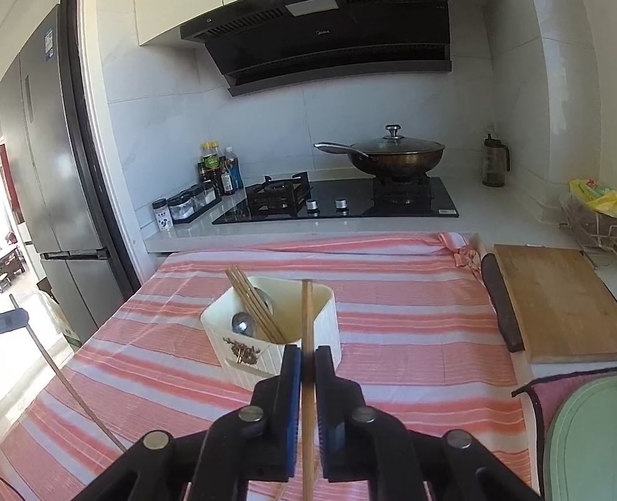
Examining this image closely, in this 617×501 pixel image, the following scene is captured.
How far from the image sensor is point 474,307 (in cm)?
49.5

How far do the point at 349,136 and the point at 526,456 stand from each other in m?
1.195

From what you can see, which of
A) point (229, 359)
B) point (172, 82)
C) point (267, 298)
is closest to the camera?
point (229, 359)

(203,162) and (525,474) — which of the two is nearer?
(525,474)

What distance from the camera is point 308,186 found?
1.145 metres

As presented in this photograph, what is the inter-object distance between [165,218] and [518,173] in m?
1.203

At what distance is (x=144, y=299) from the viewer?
0.708 meters

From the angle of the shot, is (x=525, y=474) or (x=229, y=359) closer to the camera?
(x=525, y=474)

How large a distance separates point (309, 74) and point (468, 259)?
2.878 ft

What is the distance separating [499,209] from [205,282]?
83.8cm

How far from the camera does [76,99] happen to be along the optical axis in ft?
2.246

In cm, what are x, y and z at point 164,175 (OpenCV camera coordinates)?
(-54.5, -29.5, 105.9)

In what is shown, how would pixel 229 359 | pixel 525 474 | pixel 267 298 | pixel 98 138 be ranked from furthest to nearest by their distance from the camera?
1. pixel 98 138
2. pixel 267 298
3. pixel 229 359
4. pixel 525 474

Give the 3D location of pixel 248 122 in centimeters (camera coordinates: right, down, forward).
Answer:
(-26.2, -57.3, 126.5)

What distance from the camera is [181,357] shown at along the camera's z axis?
495 mm

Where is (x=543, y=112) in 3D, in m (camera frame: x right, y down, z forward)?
(0.616, -0.379, 0.572)

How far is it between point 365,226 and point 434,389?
0.474m

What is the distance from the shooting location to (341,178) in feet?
4.085

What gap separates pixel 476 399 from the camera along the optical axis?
0.322 metres

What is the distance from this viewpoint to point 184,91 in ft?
3.691

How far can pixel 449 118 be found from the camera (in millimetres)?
1035

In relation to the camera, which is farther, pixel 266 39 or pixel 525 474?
pixel 266 39

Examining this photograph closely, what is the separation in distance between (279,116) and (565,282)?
1184mm
